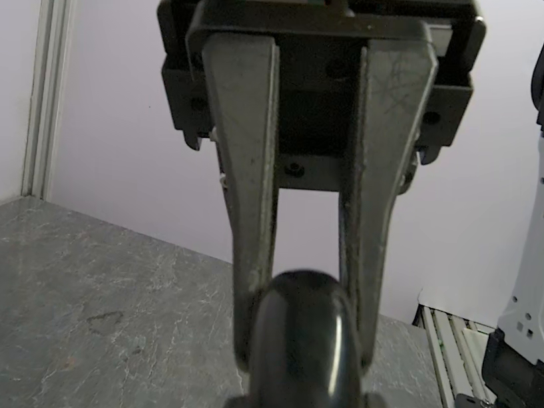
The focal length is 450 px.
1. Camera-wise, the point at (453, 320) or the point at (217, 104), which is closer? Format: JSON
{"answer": "point at (217, 104)"}
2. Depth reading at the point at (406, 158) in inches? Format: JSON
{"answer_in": 4.5}
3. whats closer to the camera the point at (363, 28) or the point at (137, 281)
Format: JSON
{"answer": "point at (363, 28)"}
